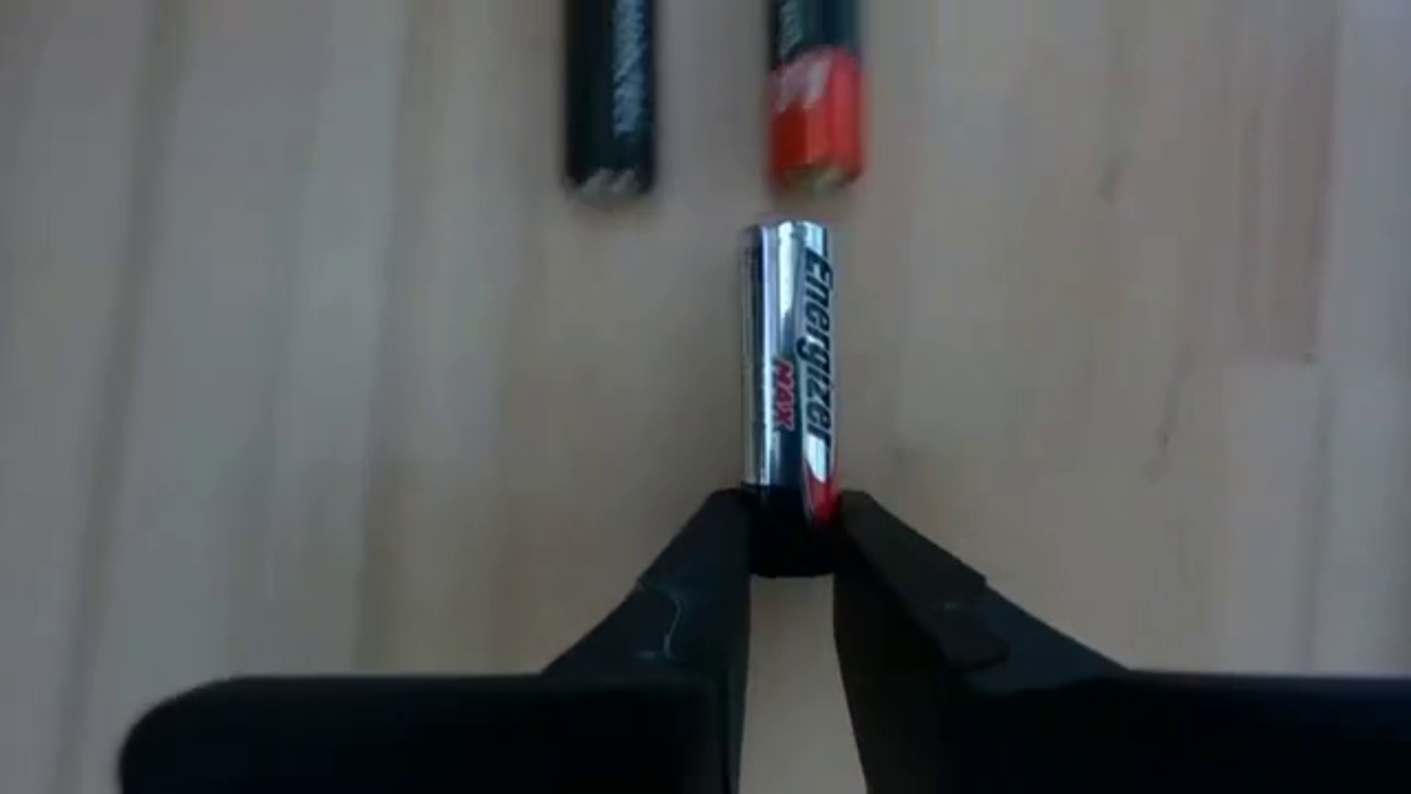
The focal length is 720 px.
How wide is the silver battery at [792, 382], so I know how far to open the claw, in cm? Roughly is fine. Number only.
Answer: 1
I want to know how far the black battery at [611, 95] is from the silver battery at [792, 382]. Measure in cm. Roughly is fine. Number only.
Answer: 4
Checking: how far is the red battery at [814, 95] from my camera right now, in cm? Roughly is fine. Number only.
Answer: 9
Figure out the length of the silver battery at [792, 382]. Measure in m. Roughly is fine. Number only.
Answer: 0.03
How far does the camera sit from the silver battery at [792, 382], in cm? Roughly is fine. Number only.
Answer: 9
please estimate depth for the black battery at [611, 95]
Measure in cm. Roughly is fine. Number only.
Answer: 9
